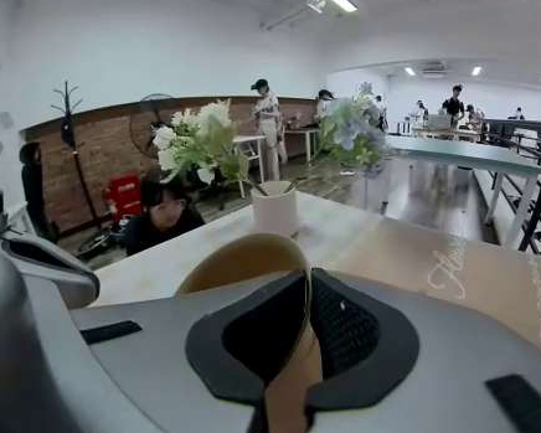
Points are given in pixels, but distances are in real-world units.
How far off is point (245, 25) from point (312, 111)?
7.453 feet

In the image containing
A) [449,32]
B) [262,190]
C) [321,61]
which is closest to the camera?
[262,190]

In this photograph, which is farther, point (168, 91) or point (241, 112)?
point (241, 112)

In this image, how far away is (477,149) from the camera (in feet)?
2.471

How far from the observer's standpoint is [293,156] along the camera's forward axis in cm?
390.8

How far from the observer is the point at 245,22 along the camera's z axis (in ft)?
7.101

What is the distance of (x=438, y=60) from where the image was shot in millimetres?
1711

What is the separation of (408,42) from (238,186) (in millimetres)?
3995

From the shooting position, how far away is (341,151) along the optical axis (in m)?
0.229

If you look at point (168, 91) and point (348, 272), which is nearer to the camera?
point (348, 272)

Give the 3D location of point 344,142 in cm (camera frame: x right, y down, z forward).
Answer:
(9.4, -9.5, 21.6)

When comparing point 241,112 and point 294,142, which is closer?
point 241,112

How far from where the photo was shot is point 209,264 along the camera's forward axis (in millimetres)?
158

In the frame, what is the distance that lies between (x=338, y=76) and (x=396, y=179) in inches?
129.07

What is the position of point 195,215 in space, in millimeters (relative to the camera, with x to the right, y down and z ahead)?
(-361, 1, 907)

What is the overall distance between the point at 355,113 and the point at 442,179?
3.149 meters

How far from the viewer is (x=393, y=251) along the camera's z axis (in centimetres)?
26.4

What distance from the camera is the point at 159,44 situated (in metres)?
1.771

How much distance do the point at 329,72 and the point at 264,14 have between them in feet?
6.539

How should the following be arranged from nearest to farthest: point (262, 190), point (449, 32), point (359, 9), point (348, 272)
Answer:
1. point (348, 272)
2. point (262, 190)
3. point (449, 32)
4. point (359, 9)

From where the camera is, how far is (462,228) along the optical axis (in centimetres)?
115.2

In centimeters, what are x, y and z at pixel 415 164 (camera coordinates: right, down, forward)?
(276.6, -93.0, 283.9)

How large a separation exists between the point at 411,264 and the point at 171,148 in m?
0.419
